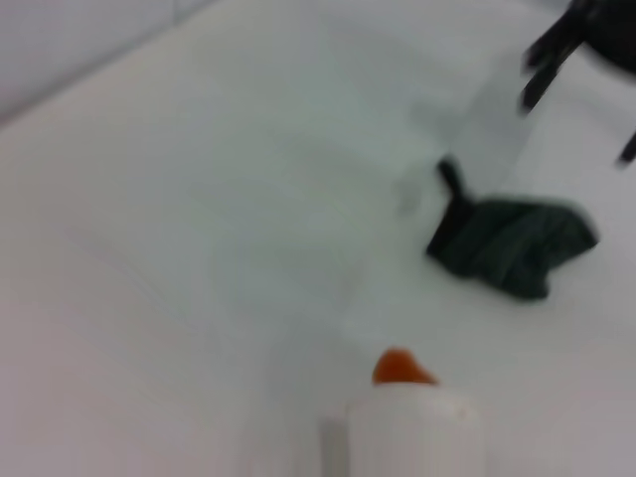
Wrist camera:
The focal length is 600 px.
> Tell me the distance from the viewpoint to the spot at pixel x=58, y=321.
Maybe 0.346m.
> how far the spot at pixel x=448, y=142 from the spot at pixel x=501, y=81
I get 0.135m.
> I want to know how far the spot at pixel x=592, y=358 is from the camera.
I'd say 0.411m.
> the depth at the spot at pixel x=127, y=278?
Maybe 0.374m.
> the depth at the spot at pixel x=448, y=142?
It's about 0.536m away.
> Guess how far the spot at pixel x=573, y=160 is from the lens.
Approximately 0.557m.
> Quick check: how far is the spot at pixel x=387, y=190 from the spot at pixel x=58, y=321?
Straight line: 0.257m.
> how far past the spot at pixel x=387, y=190 is the spot at pixel x=501, y=81, depth-wise
Just about 0.144m.
